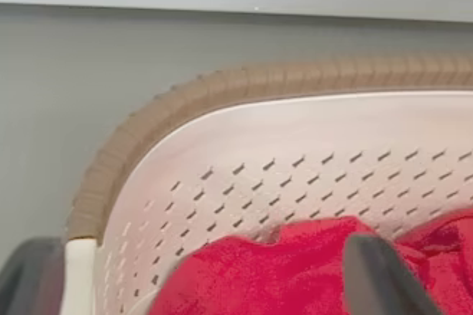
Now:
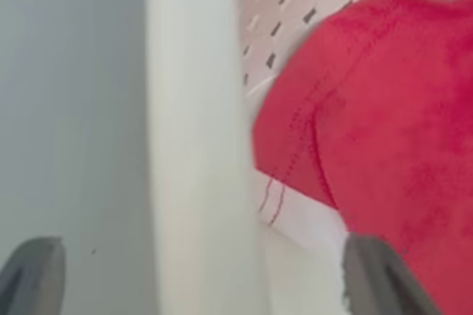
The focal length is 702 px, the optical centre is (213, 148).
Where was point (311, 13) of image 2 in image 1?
[180, 250]
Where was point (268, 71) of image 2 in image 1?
[152, 286]
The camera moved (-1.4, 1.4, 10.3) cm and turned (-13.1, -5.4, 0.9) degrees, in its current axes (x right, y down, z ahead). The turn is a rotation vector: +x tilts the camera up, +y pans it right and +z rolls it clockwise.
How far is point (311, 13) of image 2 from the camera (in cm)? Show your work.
In image 1: (180, 250)
Lens distortion: small
Corrected for the turn = (180, 250) rotated by (13.1, 5.4, -0.9) degrees = (247, 89)
Disparity in y = 89 − 13 = 76 px
Pixels from centre = 89 − 148 = -59 px
Depth = (focal length × move down − pixels from centre × move ahead) ÷ disparity = (702 × 1.4 − (-59) × 10.3) ÷ 76 = (982.8 − (-607.7)) ÷ 76 = 1590.5 ÷ 76 = 20.9 cm
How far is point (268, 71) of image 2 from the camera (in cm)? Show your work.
In image 1: (152, 286)
Lens distortion: small
Corrected for the turn = (152, 286) rotated by (13.1, 5.4, -0.9) degrees = (220, 124)
Disparity in y = 124 − 71 = 53 px
Pixels from centre = 124 − 148 = -24 px
Depth = (focal length × move down − pixels from centre × move ahead) ÷ disparity = (702 × 1.4 − (-24) × 10.3) ÷ 53 = (982.8 − (-247.2)) ÷ 53 = 1230 ÷ 53 = 23.2 cm
